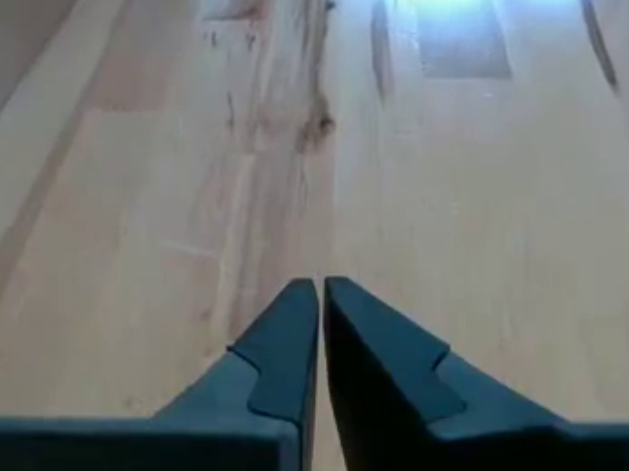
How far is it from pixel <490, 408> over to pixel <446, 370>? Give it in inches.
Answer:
0.3 inches
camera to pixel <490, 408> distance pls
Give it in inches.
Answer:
2.6 inches
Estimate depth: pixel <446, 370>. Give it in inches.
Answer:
2.9 inches
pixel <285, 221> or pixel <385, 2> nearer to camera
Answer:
Pixel <285, 221>
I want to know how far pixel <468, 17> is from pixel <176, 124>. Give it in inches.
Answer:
7.1 inches
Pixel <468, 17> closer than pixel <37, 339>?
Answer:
Nope
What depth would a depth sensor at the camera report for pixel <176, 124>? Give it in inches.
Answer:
11.5 inches
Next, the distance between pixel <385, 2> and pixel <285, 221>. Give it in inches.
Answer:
7.0 inches
